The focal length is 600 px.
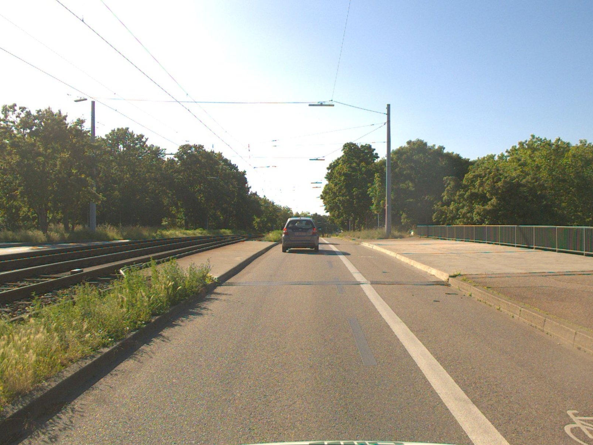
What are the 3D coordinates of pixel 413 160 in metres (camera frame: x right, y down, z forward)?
(12.32, -6.22, 62.55)

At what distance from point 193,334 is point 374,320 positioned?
272 centimetres

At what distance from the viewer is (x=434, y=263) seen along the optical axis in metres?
17.9

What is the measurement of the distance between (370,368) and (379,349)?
31.2 inches

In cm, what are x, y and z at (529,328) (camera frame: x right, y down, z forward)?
(342, 148, 864)

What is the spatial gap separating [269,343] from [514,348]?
2998 millimetres

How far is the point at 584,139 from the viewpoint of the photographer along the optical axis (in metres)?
61.0

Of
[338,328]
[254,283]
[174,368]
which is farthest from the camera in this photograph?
[254,283]

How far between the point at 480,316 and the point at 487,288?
244cm

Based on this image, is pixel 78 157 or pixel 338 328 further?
pixel 78 157

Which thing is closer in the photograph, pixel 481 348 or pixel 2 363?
pixel 2 363

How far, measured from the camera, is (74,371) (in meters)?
5.59

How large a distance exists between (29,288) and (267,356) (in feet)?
21.0

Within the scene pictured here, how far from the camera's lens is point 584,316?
8.37 m

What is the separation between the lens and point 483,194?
1693 inches

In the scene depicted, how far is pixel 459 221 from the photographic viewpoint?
1732 inches

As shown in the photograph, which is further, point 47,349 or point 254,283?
point 254,283

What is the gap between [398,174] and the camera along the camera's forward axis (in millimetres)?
62337

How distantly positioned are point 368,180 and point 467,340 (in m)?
61.2

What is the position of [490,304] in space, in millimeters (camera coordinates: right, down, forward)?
(3617, 1446, 10975)

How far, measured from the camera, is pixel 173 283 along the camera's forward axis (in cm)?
1013

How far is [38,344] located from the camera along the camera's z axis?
5318 mm

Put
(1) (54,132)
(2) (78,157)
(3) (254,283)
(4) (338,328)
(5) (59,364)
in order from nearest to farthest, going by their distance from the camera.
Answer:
(5) (59,364)
(4) (338,328)
(3) (254,283)
(1) (54,132)
(2) (78,157)
